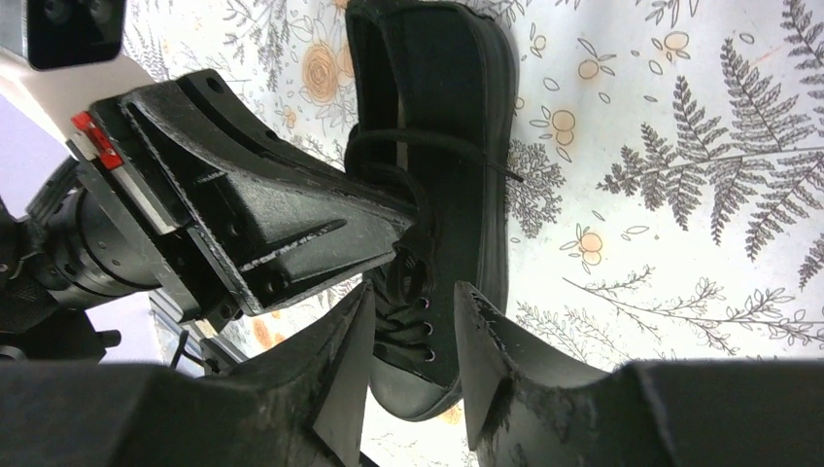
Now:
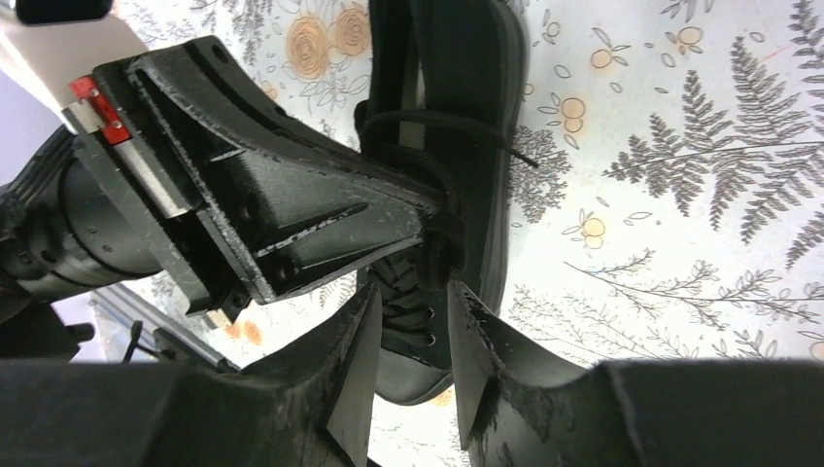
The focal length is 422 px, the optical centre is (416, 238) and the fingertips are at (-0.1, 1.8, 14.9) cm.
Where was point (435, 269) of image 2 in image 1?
[406, 285]
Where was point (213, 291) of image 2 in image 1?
[203, 302]
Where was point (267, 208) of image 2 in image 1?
[255, 225]
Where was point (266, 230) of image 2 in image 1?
[255, 245]
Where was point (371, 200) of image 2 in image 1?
[349, 217]
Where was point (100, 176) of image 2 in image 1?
[100, 198]
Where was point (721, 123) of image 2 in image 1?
[715, 130]
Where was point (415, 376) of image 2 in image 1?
[418, 391]
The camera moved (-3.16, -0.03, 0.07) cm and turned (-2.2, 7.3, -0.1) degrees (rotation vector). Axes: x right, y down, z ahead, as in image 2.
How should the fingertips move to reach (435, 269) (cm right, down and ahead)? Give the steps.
Same point in image 1: (406, 285)
Lens distortion: small
Corrected for the turn = (406, 285) rotated by (2.2, -7.3, 0.1) degrees = (352, 269)
Disparity in x = 352 - 435 = -83 px
Pixels from centre = 352 - 416 = -64 px
Depth = (focal length * move right - pixels from centre * move ahead) / disparity = (422 * (-3.16) - (-64) * 0.07) / (-83) = (-1333.52 - (-4.48)) / (-83) = -1329.04 / (-83) = 16.0 cm
Right of the camera = (x - centre x) * depth / focal length = (435 - 416) * 16.0 / 422 = 0.7 cm
Down from the camera = (y - centre y) * depth / focal length = (269 - 238) * 16.0 / 422 = 1.2 cm
From the fingertips = (right, down, depth) - fingertips = (0.7, 1.2, 16.0) - (-0.1, 1.8, 14.9) = (0.8, -0.6, 1.1) cm
Between the fingers? maybe
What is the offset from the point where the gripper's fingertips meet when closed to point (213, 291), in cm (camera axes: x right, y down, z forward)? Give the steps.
Same point in image 1: (203, 302)
Lens distortion: small
Corrected for the turn = (203, 302) rotated by (2.2, -7.3, 0.1) degrees = (132, 289)
Disparity in x = 132 - 213 = -81 px
Pixels from centre = 132 - 416 = -284 px
Depth = (focal length * move right - pixels from centre * move ahead) / disparity = (422 * (-3.16) - (-284) * 0.07) / (-81) = (-1333.52 - (-19.88)) / (-81) = -1313.64 / (-81) = 16.2 cm
Right of the camera = (x - centre x) * depth / focal length = (213 - 416) * 16.2 / 422 = -7.8 cm
Down from the camera = (y - centre y) * depth / focal length = (291 - 238) * 16.2 / 422 = 2.0 cm
From the fingertips = (right, down, depth) - fingertips = (-7.8, 2.0, 16.2) - (-0.1, 1.8, 14.9) = (-7.7, 0.2, 1.3) cm
Between the fingers? no
